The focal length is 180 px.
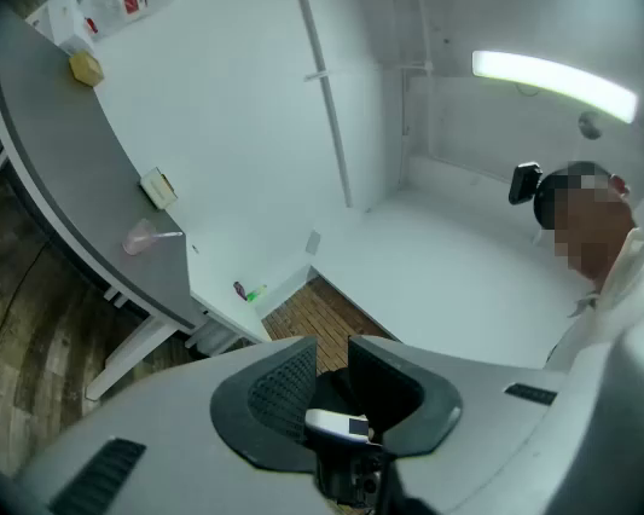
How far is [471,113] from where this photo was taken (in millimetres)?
1045

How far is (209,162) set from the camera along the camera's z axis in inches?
34.29

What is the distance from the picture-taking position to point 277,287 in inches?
57.51

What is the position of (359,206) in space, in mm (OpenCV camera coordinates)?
(369, -507, 1731)

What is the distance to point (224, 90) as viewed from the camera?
0.69 metres

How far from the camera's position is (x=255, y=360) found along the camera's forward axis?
8.0 centimetres

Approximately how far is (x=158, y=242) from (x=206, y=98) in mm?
769

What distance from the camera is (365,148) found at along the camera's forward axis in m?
1.39

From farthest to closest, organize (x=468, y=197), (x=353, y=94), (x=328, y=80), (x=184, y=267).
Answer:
(x=468, y=197) > (x=353, y=94) > (x=328, y=80) > (x=184, y=267)

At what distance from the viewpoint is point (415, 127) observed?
152.4 centimetres

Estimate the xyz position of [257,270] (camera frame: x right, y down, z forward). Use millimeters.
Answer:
(-533, 108, 1476)

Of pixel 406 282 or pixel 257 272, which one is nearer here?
pixel 406 282

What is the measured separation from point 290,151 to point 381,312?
4.142 feet

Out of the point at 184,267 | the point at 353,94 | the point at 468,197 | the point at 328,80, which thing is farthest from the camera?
the point at 468,197

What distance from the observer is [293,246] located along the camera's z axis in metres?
1.57

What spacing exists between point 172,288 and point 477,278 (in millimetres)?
1766

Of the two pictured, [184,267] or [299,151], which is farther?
[299,151]

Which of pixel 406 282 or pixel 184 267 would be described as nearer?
pixel 184 267

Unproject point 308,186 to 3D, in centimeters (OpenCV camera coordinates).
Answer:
(-10.4, -54.8, 134.9)

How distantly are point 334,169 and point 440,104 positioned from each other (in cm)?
125.7

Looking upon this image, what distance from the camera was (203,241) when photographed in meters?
1.09

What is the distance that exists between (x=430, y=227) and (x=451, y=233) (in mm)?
195

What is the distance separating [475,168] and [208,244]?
2357 millimetres
